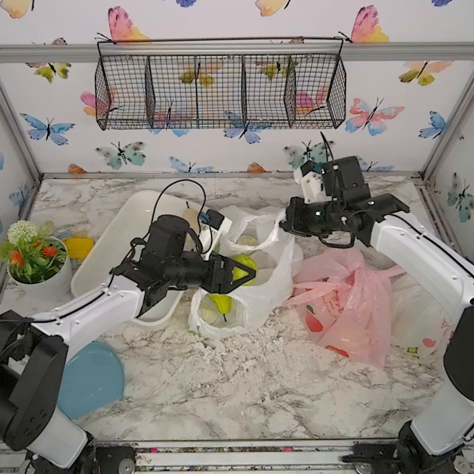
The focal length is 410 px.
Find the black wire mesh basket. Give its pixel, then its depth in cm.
(130, 85), 99.8 cm
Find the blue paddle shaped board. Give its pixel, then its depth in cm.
(103, 375), 86.2 cm
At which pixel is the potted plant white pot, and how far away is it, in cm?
(32, 253), 85.6 cm
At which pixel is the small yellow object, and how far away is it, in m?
(77, 247), 1.102 m
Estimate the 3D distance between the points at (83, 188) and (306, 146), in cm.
66.3
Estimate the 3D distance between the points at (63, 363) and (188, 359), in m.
0.445
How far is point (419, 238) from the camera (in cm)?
56.7
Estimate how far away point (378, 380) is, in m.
0.860
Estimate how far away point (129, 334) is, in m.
0.921
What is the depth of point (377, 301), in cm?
82.7
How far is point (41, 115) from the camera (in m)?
1.110
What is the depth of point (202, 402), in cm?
83.3
